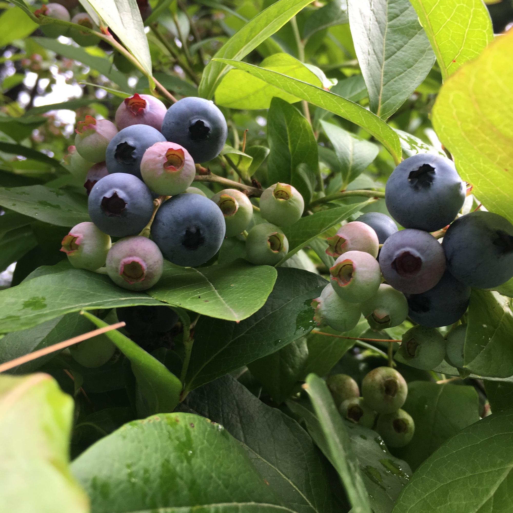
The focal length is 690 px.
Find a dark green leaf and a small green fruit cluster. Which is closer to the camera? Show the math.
Dark green leaf: at (254, 329), depth ≈ 15.1 cm
Small green fruit cluster: at (375, 403), depth ≈ 17.6 cm
Depths: 15.1 < 17.6
Answer: dark green leaf
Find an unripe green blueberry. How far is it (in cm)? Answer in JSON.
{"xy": [135, 263], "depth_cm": 13.6}
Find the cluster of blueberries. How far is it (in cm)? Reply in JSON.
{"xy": [165, 178], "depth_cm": 14.0}
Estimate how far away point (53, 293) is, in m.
0.13
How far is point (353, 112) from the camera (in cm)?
15.0
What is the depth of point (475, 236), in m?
0.13
